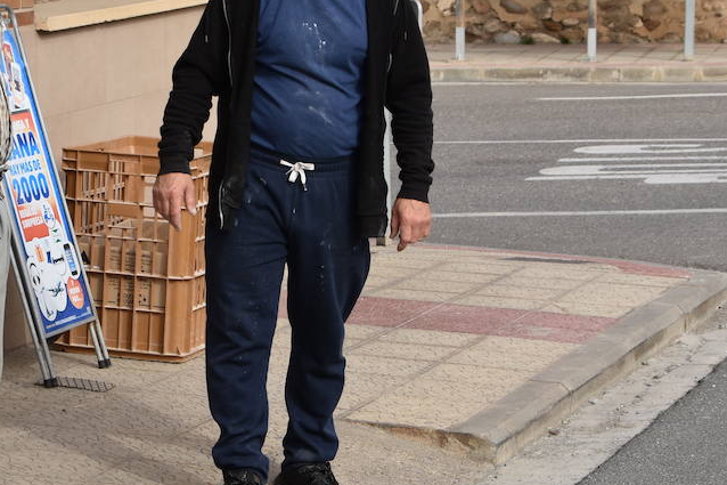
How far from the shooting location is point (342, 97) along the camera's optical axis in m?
5.88

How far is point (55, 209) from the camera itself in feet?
25.3

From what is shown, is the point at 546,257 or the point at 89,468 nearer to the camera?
the point at 89,468

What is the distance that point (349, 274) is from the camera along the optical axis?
602 centimetres

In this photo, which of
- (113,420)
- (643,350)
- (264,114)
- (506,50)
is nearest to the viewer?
(264,114)

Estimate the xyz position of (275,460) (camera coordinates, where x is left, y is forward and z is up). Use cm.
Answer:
(29, 663, -72)

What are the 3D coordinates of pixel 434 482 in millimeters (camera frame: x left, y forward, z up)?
(-231, 6567, -781)

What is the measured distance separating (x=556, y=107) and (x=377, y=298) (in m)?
9.44

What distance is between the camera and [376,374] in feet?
25.3

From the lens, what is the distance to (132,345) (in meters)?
7.89

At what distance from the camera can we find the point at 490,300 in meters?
9.18

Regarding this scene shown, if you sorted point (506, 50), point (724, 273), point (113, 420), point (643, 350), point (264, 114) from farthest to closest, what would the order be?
point (506, 50)
point (724, 273)
point (643, 350)
point (113, 420)
point (264, 114)

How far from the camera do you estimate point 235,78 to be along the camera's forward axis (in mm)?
5797

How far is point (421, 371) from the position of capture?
25.5 ft

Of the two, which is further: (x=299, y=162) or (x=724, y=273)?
(x=724, y=273)

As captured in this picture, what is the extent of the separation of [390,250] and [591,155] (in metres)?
4.60

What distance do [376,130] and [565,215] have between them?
21.3 feet

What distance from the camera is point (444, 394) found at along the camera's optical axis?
741cm

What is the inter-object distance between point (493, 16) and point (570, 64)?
3.03m

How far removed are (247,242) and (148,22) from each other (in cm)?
351

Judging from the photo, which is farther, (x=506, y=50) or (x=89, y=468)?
(x=506, y=50)

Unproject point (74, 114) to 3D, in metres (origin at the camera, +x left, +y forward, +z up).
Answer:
(1.25, 8.53, 0.55)

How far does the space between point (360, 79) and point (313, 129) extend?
219 millimetres
